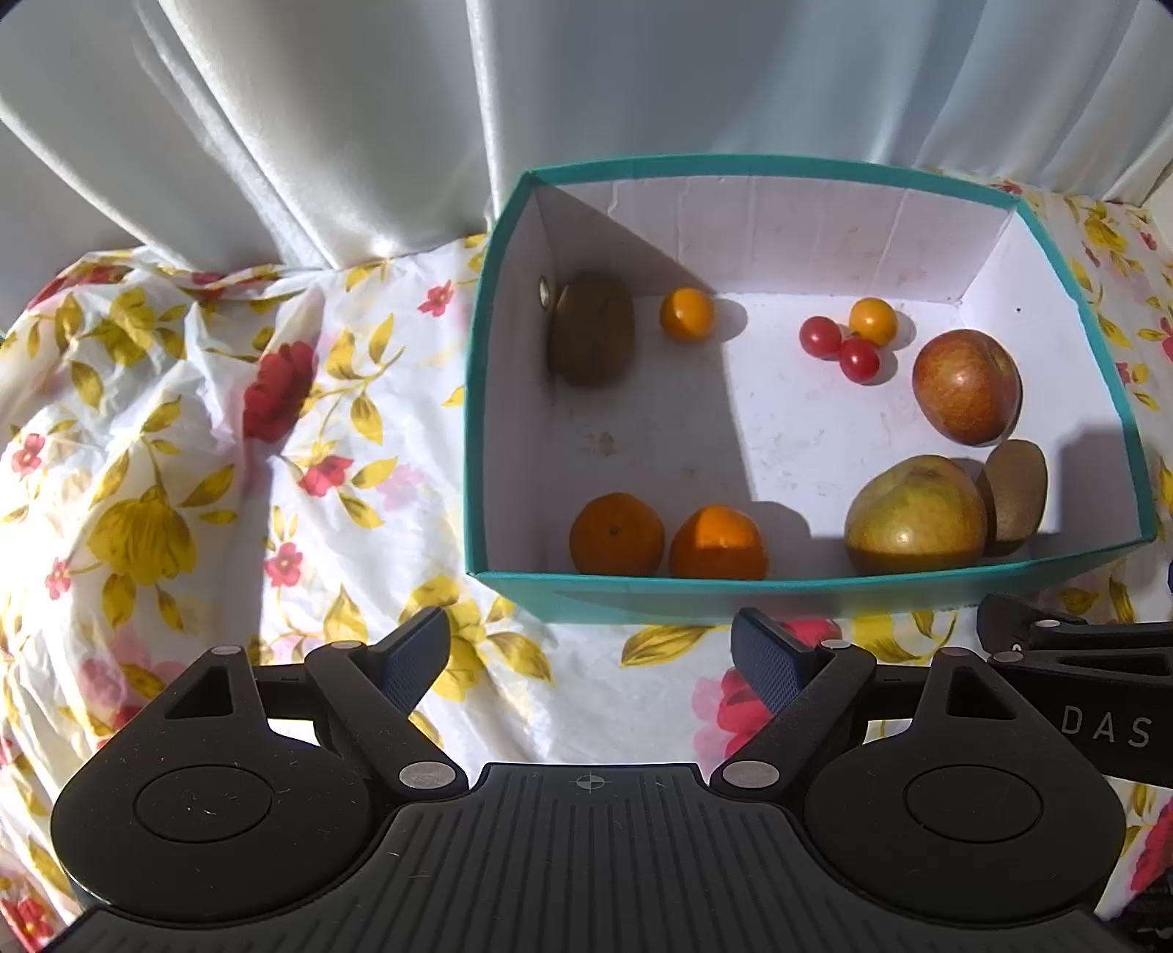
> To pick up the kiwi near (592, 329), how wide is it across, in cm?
Somewhere near 4.7 centimetres.
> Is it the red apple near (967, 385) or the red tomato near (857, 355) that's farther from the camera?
The red tomato is further away.
